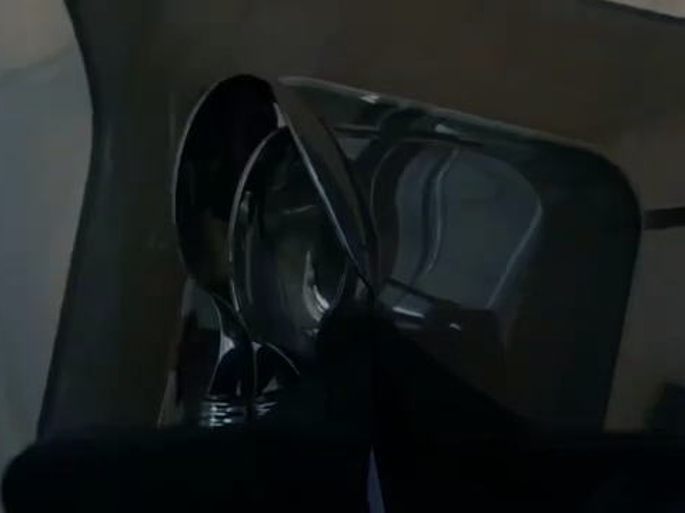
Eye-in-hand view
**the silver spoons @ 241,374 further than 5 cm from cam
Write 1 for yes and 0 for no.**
1

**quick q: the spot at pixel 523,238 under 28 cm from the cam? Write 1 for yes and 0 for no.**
1

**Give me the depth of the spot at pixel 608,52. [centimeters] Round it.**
15 cm.

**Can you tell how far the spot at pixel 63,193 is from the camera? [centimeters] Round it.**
12 cm.

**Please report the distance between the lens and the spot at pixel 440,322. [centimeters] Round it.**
14 cm.

